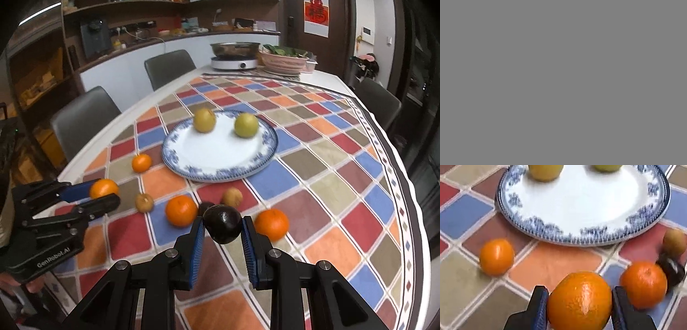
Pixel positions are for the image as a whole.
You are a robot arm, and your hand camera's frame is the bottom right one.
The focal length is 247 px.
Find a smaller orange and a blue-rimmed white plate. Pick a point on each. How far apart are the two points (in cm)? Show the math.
Smaller orange: pixel (496, 256), depth ≈ 21.3 cm
Blue-rimmed white plate: pixel (582, 206), depth ≈ 28.9 cm
Gap in the image plane ≈ 9.3 cm
Depth gap = 28.9 - 21.3 = 7.6 cm
Total distance = √(gap in the image plane² + depth gap²) = √(9.3² + 7.6²) = 12.0 cm
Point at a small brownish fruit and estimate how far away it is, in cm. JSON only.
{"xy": [674, 242], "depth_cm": 22.8}
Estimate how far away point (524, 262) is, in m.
0.24
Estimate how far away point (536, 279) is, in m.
0.23
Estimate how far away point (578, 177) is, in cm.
33.1
